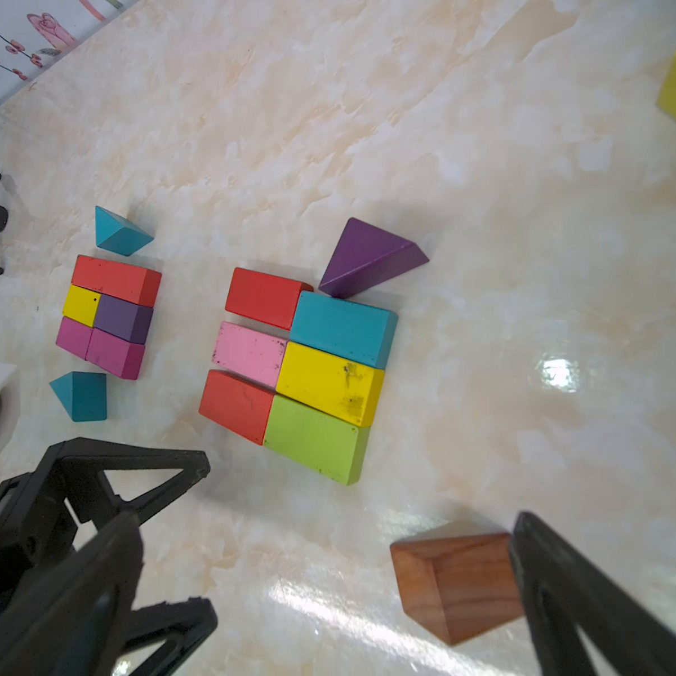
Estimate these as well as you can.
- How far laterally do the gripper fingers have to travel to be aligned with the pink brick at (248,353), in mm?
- Best guess: 52 mm left.
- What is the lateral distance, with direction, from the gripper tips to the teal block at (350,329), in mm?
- Just about 13 mm right.
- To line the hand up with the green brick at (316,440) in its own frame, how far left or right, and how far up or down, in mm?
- It's 6 mm left and 63 mm down.
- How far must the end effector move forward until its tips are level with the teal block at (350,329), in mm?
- 128 mm or so.
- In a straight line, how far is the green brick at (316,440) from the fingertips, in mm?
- 120 mm in a straight line.
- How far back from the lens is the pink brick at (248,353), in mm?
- Somewhere near 249 mm.
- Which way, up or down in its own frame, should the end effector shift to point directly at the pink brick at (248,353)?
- The gripper should go down.
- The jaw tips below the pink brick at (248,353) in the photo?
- Yes.
